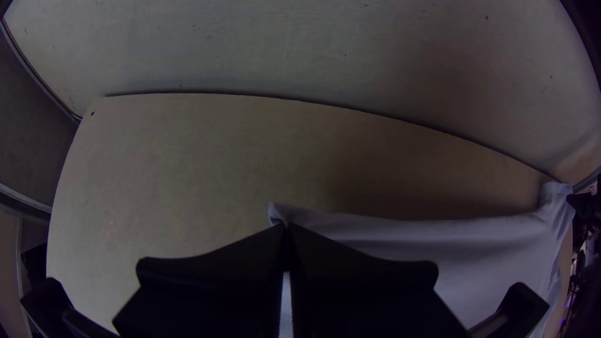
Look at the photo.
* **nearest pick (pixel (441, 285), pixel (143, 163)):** pixel (441, 285)
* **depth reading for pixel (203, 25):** 147 mm
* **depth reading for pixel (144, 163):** 178 mm
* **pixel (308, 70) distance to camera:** 190 mm
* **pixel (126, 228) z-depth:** 154 mm
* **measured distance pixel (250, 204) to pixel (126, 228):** 122 mm
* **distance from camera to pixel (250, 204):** 169 mm
